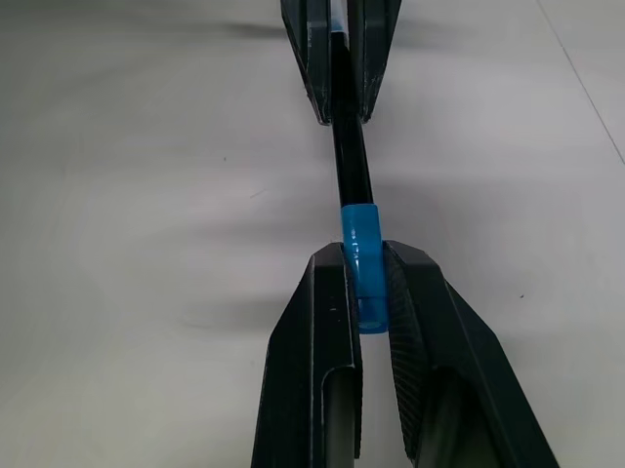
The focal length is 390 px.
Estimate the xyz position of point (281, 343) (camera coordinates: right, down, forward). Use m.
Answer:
(-0.004, 0.019, 0.065)

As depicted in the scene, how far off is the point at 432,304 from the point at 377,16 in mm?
92

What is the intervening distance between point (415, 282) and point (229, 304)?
0.110 metres

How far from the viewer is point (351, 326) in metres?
0.065

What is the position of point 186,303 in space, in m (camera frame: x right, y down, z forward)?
(-0.052, 0.030, 0.163)

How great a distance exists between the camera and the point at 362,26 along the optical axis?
0.379 feet

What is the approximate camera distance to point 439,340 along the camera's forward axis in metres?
0.063

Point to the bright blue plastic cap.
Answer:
(360, 235)

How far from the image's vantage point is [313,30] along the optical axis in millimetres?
115

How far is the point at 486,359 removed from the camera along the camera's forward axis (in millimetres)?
62

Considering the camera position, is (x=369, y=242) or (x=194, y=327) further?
(x=194, y=327)

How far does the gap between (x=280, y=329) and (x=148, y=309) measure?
112mm

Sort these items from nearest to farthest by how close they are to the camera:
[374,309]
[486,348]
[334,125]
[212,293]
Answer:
[486,348]
[374,309]
[334,125]
[212,293]

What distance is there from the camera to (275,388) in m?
0.059

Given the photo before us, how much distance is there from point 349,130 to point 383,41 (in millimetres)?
30

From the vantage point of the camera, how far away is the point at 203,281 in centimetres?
16.9

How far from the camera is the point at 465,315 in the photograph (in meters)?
0.067

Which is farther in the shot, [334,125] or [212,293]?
[212,293]
